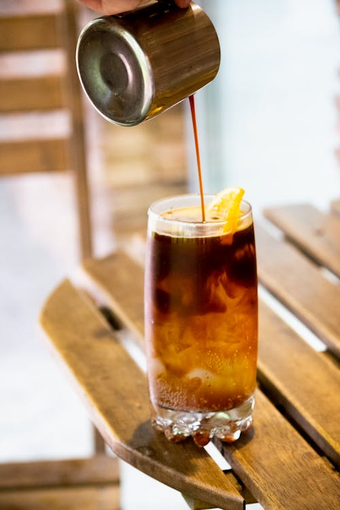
width (the orange peel): 2.0 centimeters
distance between the glass rim at pixel <192, 223> and the orange peel at pixel <228, 207>: 3.7 centimeters
the clear drinking glass max extent: 15.1 centimeters
the clear drinking glass_width: 6.8 centimeters
the glass bottom ridge z-depth: 71.1 centimeters
